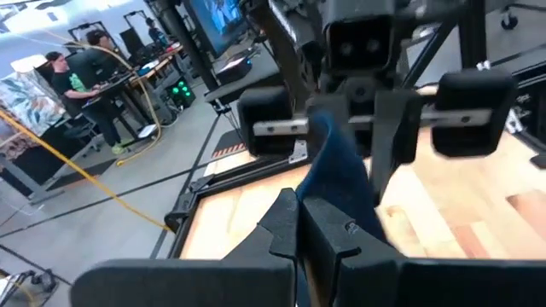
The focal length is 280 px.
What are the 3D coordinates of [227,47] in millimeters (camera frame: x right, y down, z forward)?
(-171, -393, 984)

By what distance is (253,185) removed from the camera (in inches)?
30.52

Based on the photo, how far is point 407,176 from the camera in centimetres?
55.8

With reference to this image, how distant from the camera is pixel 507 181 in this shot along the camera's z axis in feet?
1.491

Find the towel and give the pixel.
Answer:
[331, 198]

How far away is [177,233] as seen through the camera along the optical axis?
0.725 metres

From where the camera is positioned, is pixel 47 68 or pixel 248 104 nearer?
pixel 248 104

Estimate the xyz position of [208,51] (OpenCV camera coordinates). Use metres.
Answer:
(-0.224, -0.356, 0.927)

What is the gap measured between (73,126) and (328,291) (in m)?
5.672

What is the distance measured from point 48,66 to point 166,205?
3334 mm

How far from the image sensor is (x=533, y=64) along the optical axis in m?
0.620

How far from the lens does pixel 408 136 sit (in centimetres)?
18.7

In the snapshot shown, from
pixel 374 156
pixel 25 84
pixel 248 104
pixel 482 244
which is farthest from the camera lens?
pixel 25 84

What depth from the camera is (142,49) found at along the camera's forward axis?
4.887 meters

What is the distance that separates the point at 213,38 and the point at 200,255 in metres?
0.689

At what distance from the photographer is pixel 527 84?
23.19 inches

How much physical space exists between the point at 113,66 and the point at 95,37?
0.546 metres

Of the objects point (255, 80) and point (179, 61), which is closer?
point (255, 80)
